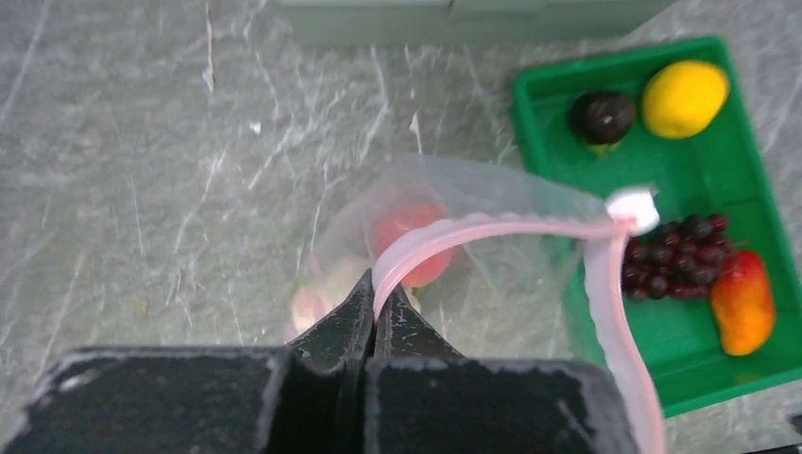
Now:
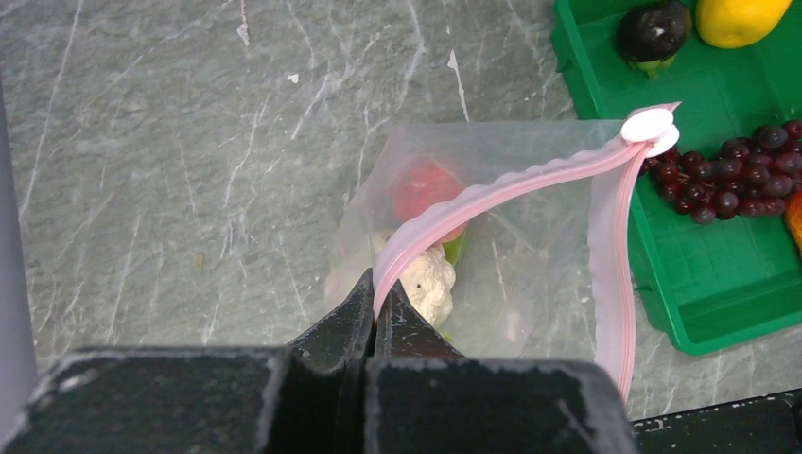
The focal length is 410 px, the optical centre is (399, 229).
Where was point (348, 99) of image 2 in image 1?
[309, 154]
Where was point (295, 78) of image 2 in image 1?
[257, 127]
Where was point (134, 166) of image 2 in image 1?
[82, 204]
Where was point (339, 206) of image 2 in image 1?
[292, 260]
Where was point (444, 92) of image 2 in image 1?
[403, 154]
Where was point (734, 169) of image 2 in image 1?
[665, 256]
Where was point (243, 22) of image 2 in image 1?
[209, 67]
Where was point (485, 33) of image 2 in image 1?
[448, 100]
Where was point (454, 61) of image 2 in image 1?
[416, 124]
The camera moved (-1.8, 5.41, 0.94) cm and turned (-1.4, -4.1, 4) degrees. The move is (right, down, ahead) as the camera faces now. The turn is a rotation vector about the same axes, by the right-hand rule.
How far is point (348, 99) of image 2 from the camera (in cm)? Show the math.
Match in image 1: (309, 154)
Lens distortion: small
Without the rotation = (309, 154) rotated by (1.4, 4.1, -4) degrees = (334, 150)
Parallax in y = 150 - 99 = 51 px
Pixels from centre = 150 - 229 = -79 px
Depth = (focal length × move down - pixels from centre × move ahead) / parallax = (410 × 5.41 - (-79) × 0.94) / 51 = (2218.1 - (-74.26)) / 51 = 2292.36 / 51 = 44.9 cm
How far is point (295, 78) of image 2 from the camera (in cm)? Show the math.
Match in image 1: (257, 127)
Lens distortion: small
Without the rotation = (257, 127) rotated by (1.4, 4.1, -4) degrees = (281, 128)
Parallax in y = 128 - 78 = 50 px
Pixels from centre = 128 - 229 = -101 px
Depth = (focal length × move down - pixels from centre × move ahead) / parallax = (410 × 5.41 - (-101) × 0.94) / 50 = (2218.1 - (-94.94)) / 50 = 2313.04 / 50 = 46.3 cm
